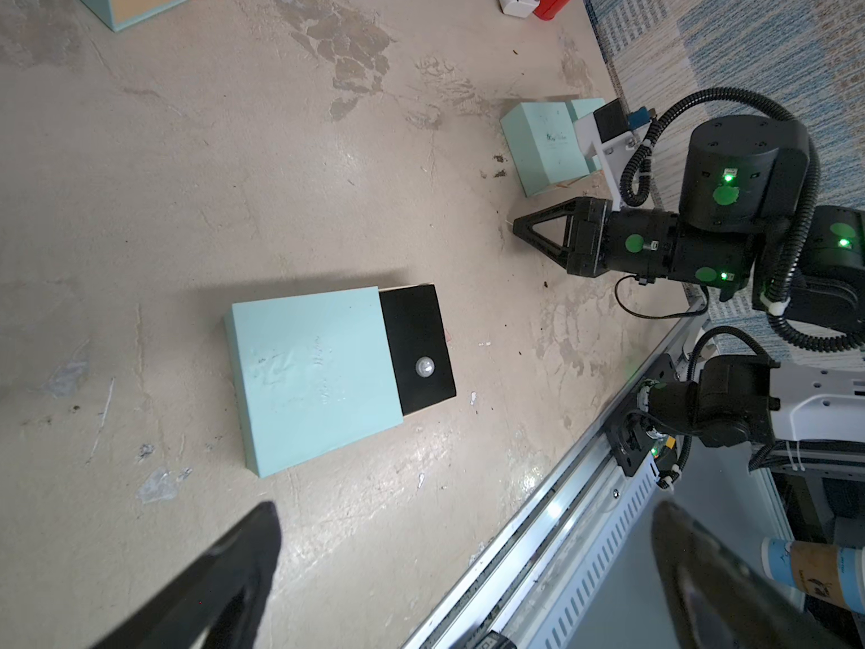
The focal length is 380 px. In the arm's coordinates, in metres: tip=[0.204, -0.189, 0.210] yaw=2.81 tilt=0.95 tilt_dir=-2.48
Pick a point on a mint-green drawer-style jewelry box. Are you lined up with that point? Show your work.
Mint-green drawer-style jewelry box: at (314, 376)
Going straight down, the gripper lands at: (302, 462)
Error right in the image ~ 0.001 m
Error up in the image ~ 0.045 m
Image right, in the arm's axes = (cos(yaw), sin(yaw)) = (cos(2.81), sin(2.81)) = (-0.946, 0.326)
Image up, in the arm's axes = (-sin(yaw), cos(yaw)) = (-0.326, -0.946)
Move = error right * image right + error up * image up = 0.001 * (-0.946, 0.326) + 0.045 * (-0.326, -0.946) = (-0.016, -0.042) m
Target = tip + move = (0.204, -0.189) + (-0.016, -0.042) = (0.188, -0.231) m
Length of the move = sqrt((-0.016)**2 + (-0.042)**2) = 0.045 m
Lined up (within 0.02 m)? 0.045 >= 0.02, so no
